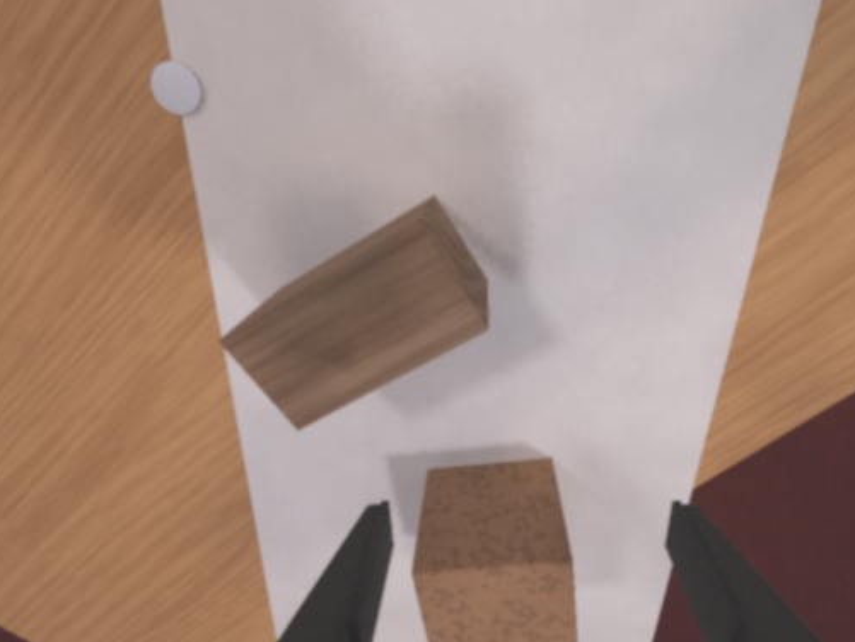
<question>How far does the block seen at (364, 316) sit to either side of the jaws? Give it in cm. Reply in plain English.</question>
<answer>To line the gripper up with the block seen at (364, 316), it needs to move 5.6 cm left.</answer>
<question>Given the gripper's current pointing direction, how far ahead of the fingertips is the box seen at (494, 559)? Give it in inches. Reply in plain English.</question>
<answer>The fingertips would draw even with the box seen at (494, 559) after a forward move of 2.2 in.</answer>
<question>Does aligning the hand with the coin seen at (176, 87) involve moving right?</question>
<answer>no</answer>
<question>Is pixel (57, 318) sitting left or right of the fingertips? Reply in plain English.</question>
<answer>Measured against the claw, pixel (57, 318) lies left.</answer>
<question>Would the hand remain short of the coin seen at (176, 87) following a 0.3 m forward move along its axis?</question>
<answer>no</answer>
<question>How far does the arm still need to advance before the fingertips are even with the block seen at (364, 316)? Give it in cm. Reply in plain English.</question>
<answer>The gripper's remaining advance to be level with the block seen at (364, 316) is 6.0 cm.</answer>
